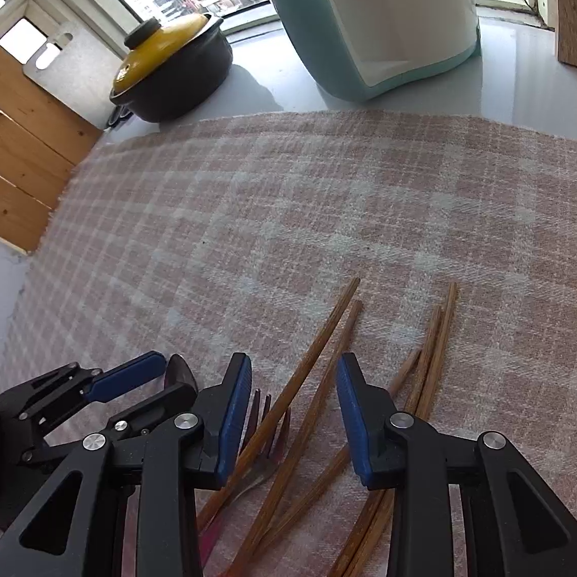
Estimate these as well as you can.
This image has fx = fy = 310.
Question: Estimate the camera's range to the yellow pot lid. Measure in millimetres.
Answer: 248 mm

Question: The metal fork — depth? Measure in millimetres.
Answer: 144 mm

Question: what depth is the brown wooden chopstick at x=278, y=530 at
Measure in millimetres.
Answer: 125 mm

